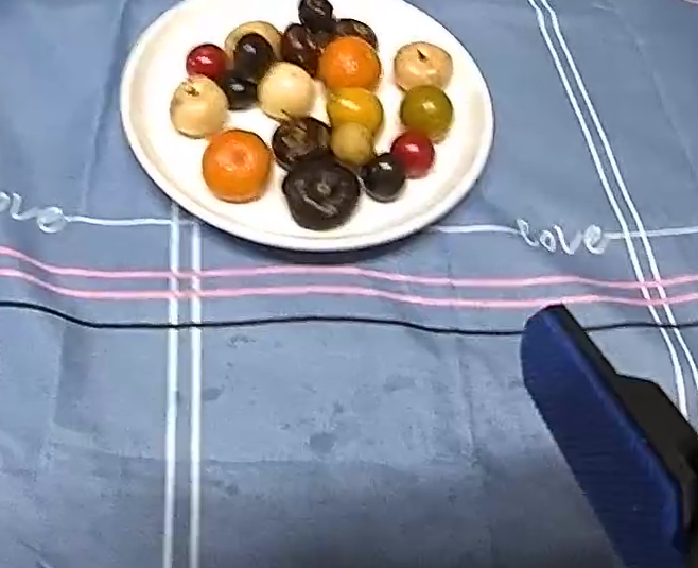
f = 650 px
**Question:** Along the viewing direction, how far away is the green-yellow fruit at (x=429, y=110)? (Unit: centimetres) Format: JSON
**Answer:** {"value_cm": 42.7}

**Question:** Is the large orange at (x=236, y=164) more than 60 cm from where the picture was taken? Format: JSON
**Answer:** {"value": false}

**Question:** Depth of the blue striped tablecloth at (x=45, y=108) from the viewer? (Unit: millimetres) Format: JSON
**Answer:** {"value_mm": 423}

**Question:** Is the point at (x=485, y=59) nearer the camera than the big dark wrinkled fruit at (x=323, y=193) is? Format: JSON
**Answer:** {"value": false}

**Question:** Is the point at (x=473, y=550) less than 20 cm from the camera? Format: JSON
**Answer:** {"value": false}

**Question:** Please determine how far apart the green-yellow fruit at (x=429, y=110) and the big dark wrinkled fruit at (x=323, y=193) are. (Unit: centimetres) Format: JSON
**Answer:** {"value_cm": 9.8}

